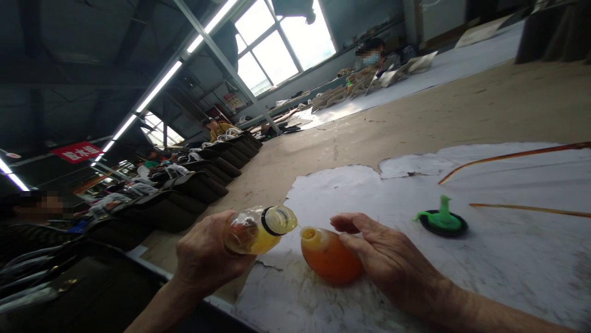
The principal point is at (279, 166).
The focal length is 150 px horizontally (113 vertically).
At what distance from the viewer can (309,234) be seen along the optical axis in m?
0.17

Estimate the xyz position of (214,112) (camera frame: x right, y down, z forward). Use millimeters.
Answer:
(-2642, -2947, 6051)

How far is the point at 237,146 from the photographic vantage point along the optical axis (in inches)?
31.74

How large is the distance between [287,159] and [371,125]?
0.36 metres

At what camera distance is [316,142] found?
2.131 feet

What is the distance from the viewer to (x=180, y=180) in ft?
1.75

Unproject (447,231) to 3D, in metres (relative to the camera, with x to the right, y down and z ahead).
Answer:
(0.198, 0.102, 0.175)

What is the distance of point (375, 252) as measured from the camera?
0.445 feet

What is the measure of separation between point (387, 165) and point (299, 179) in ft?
0.73

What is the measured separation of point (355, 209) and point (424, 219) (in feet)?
0.29

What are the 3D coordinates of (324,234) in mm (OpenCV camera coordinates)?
(55, 110, 180)

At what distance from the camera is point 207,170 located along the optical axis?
651 millimetres

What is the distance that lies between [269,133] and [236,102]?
209.99 inches

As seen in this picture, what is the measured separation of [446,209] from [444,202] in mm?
17

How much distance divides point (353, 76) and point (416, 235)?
1.97 meters

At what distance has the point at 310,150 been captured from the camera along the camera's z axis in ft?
2.02

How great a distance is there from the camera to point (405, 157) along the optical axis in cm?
32.7

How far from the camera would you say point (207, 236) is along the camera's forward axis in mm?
172
